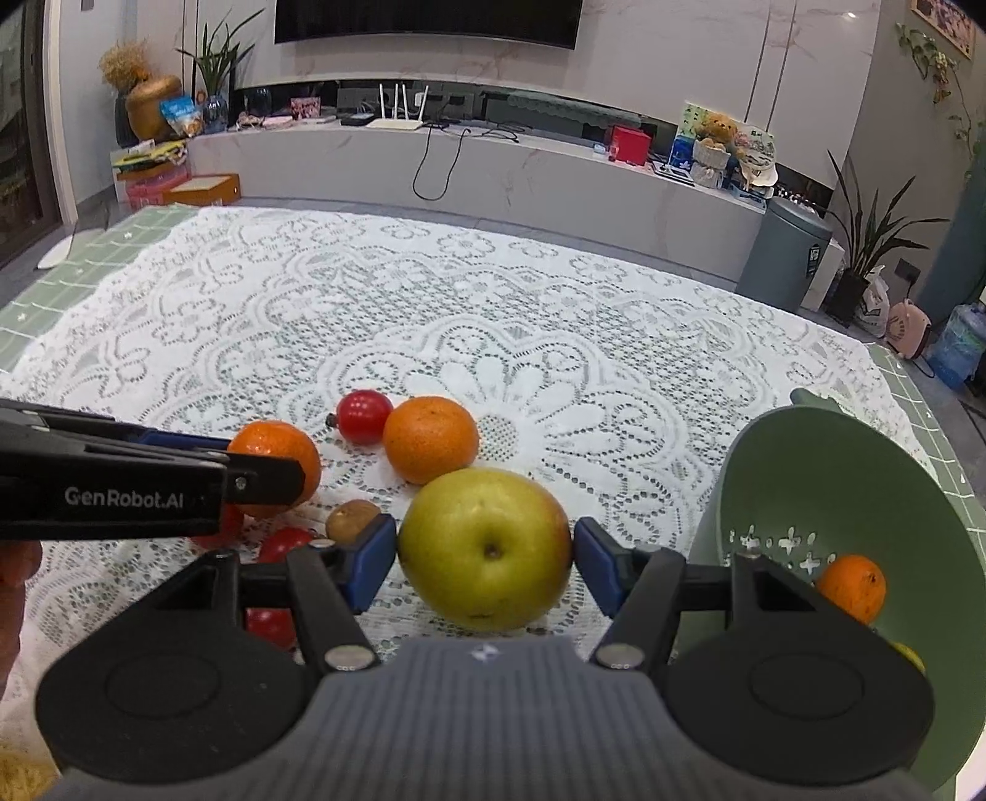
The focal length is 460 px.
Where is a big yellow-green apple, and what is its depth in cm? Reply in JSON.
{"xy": [484, 543], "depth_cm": 12.7}
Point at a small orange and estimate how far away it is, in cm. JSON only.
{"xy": [854, 582], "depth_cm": 17.5}
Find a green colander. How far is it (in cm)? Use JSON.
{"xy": [813, 485], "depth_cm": 21.4}
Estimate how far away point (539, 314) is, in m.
0.377
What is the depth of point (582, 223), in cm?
154.4
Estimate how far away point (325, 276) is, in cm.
38.6
